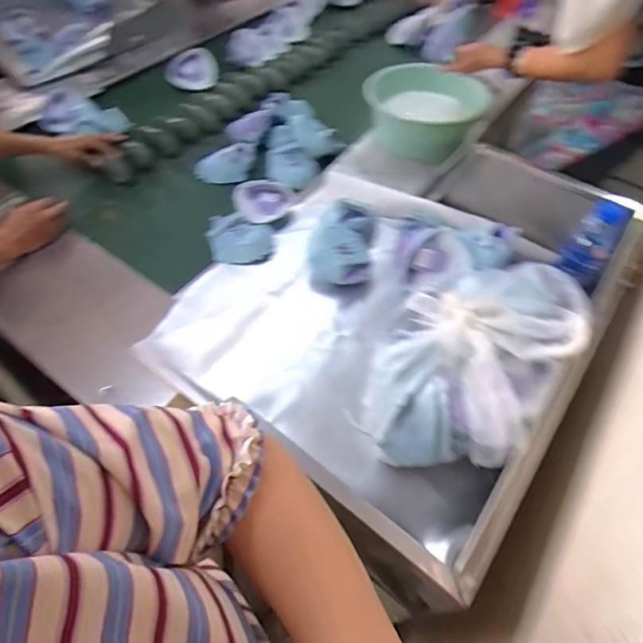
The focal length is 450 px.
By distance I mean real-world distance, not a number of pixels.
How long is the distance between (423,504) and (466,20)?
106.4cm

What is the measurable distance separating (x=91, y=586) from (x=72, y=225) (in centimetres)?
96.5

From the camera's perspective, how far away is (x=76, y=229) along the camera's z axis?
3.273ft

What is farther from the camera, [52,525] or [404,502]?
[404,502]

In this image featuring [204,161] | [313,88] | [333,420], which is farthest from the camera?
[313,88]

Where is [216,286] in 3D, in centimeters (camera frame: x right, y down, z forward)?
(-21.2, -7.2, 90.1)

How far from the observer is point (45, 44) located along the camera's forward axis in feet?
5.139

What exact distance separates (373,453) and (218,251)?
0.530 m

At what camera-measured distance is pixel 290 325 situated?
86.9 centimetres

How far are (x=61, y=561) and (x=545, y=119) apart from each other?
1328 mm

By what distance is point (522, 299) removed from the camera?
0.640 m

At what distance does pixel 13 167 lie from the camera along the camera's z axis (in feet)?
3.817

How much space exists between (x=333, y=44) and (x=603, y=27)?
897 millimetres

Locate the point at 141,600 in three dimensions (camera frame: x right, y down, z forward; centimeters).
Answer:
(-8.4, 13.0, 20.7)

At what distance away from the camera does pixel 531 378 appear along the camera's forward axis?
2.016 feet

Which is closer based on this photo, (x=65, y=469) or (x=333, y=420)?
(x=65, y=469)

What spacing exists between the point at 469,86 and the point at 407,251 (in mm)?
543

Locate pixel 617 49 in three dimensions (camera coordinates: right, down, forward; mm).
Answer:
(544, -500, 820)

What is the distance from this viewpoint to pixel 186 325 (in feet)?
2.788

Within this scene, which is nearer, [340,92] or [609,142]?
[609,142]

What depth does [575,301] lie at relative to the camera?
0.647 metres

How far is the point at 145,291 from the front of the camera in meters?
1.023

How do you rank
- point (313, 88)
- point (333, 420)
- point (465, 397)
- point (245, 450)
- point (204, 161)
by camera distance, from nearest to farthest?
point (245, 450), point (465, 397), point (333, 420), point (204, 161), point (313, 88)
